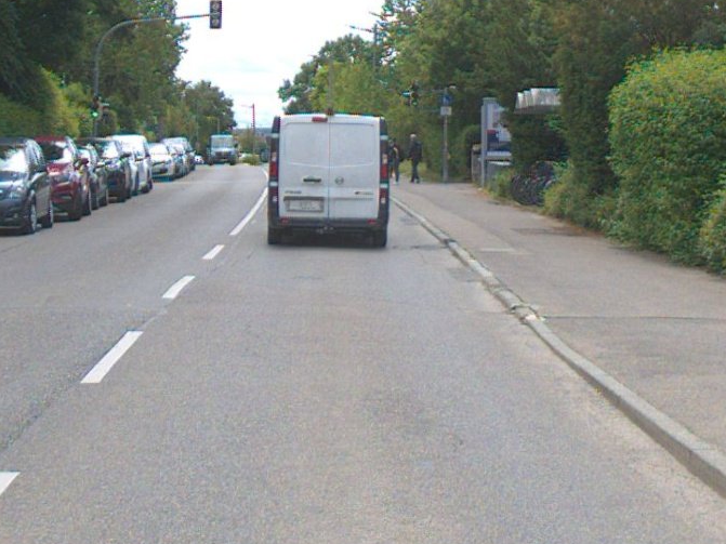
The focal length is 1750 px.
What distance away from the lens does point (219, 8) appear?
214ft

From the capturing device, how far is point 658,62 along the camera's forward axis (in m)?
28.3

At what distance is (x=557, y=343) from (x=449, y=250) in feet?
42.1

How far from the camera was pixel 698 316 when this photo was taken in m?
16.0

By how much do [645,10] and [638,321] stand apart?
16.4 metres

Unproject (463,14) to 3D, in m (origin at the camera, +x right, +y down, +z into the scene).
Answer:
(3.97, -9.66, 68.41)

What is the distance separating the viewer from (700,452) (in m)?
8.66

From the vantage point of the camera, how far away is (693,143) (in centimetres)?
2311

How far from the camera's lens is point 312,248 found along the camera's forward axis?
86.6 feet

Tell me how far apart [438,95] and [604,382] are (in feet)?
192

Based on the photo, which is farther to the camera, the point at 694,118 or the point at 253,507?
the point at 694,118

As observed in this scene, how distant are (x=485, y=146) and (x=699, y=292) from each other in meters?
41.1

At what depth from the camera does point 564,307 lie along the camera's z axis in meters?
16.7

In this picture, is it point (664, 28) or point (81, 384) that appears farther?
point (664, 28)

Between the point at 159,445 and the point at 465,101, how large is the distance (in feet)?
195

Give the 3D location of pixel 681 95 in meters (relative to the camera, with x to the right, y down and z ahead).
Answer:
(4.39, -2.32, 23.96)

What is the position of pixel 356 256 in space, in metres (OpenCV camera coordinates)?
(-0.10, -0.21, 24.64)

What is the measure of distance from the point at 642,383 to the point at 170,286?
8.42m

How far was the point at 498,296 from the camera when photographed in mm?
18577

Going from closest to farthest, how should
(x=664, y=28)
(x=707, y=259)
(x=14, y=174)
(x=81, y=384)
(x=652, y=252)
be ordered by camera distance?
(x=81, y=384), (x=707, y=259), (x=652, y=252), (x=14, y=174), (x=664, y=28)

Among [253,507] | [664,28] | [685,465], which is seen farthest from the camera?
[664,28]

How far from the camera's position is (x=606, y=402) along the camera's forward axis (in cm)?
1082
